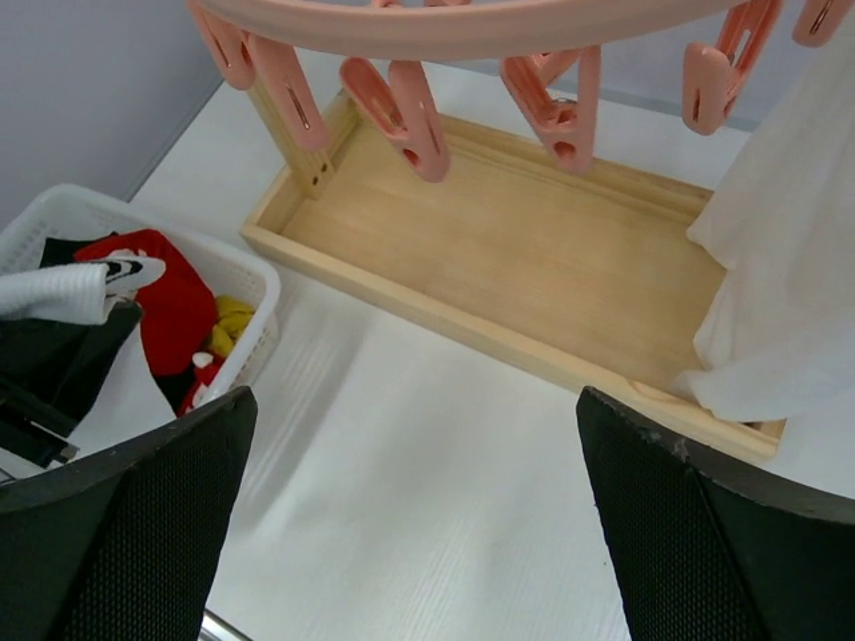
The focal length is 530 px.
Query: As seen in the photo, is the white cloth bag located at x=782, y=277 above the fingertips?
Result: Yep.
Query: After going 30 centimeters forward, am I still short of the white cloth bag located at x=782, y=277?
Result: Nope.
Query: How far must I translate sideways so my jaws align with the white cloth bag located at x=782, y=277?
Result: Right: 0.271 meters.
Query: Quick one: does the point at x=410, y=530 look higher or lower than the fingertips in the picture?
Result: Lower.
